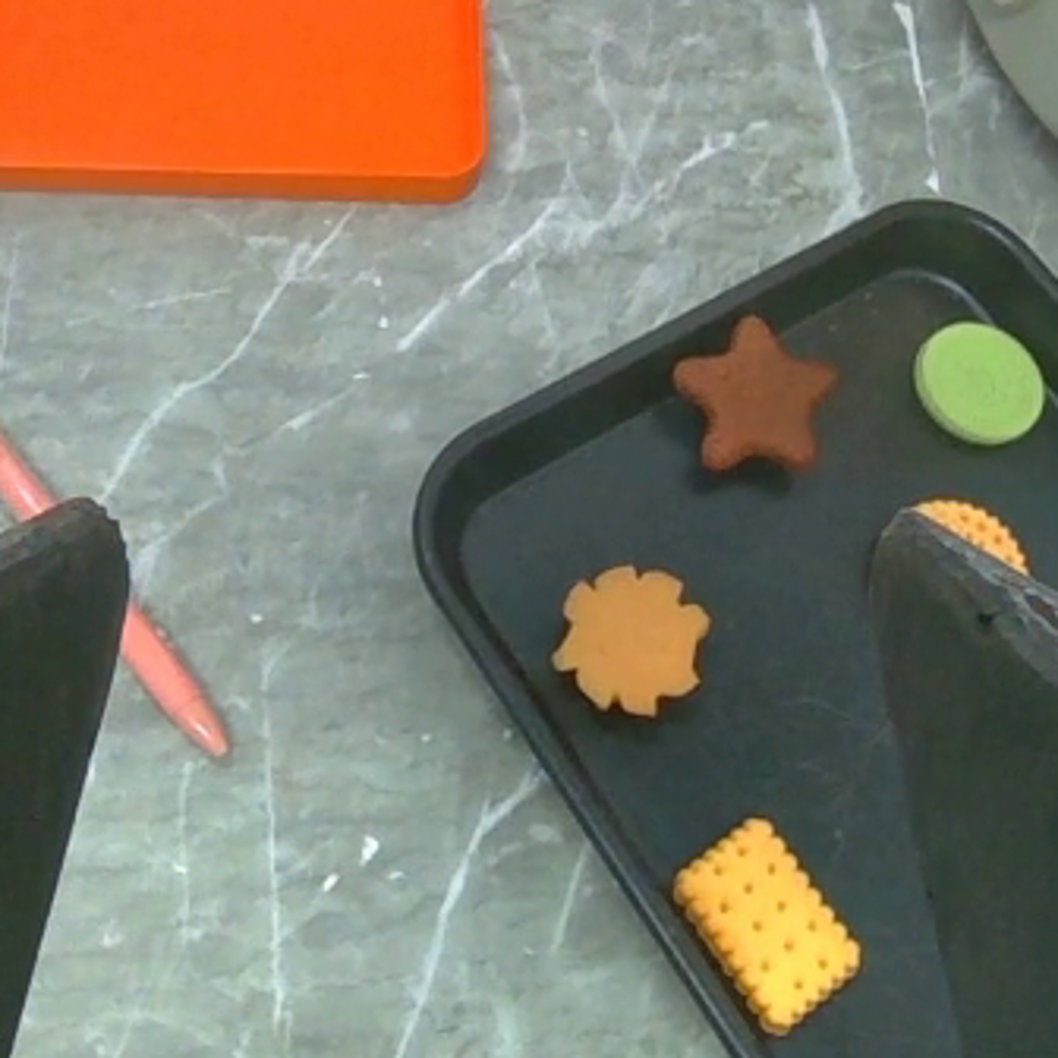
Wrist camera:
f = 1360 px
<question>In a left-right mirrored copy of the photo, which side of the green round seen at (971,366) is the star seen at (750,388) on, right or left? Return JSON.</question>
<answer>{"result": "right"}</answer>
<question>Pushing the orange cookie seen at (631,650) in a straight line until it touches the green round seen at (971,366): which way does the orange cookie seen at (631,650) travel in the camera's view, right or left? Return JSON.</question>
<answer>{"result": "right"}</answer>
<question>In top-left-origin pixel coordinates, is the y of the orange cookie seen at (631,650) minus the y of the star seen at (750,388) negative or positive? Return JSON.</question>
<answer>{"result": "positive"}</answer>
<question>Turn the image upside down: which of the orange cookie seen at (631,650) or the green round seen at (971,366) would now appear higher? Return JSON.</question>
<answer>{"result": "the orange cookie"}</answer>
